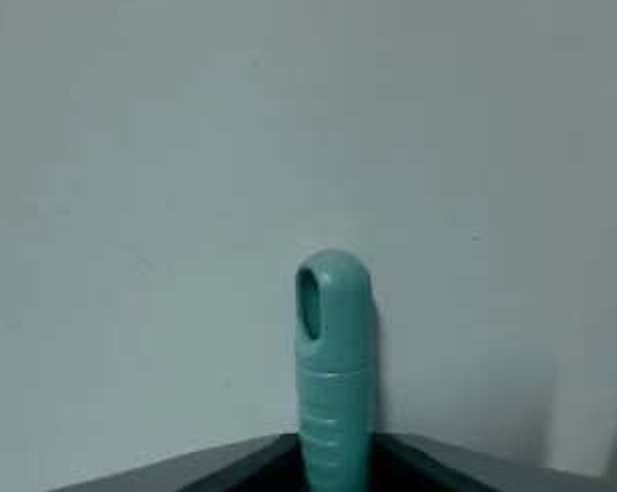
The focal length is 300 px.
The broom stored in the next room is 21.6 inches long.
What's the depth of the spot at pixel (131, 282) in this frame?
Approx. 8 centimetres.
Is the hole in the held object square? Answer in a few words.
No, it's an elongated oval.
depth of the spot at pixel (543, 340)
Approx. 10 centimetres.
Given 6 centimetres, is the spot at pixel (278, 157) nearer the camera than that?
Nope.
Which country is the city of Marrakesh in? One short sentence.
Marrakesh is in Morocco.
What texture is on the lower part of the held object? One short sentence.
It has raised horizontal ridges.
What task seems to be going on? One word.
Grasping
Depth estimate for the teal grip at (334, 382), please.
Approx. 8 centimetres.
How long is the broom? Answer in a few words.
21.6 inches
